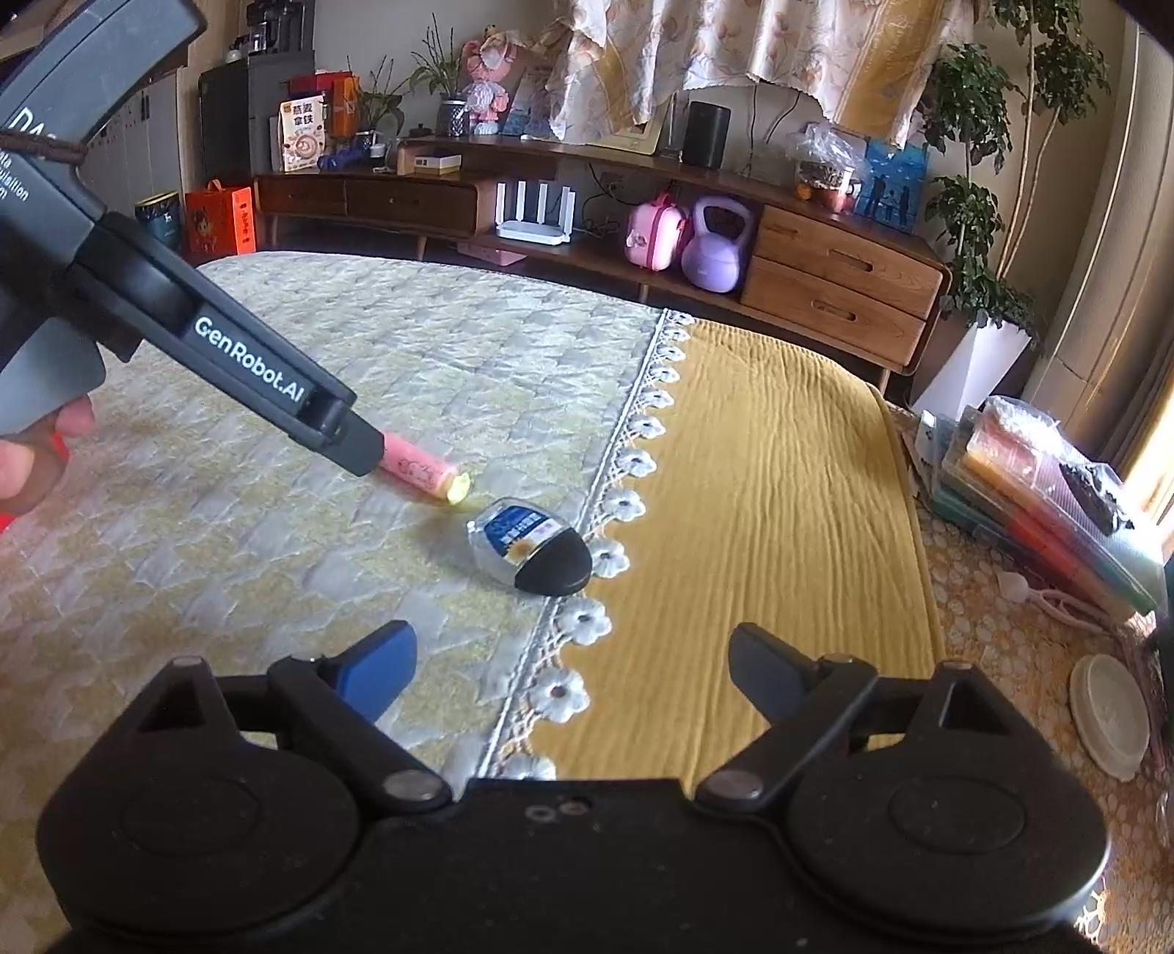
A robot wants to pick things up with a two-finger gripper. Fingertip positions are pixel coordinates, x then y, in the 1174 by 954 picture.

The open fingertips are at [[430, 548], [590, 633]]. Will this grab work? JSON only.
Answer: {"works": false, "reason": "slips"}

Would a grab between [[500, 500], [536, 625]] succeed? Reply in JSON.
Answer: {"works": true}

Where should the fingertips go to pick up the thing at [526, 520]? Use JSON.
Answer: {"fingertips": [[484, 636], [563, 492]]}

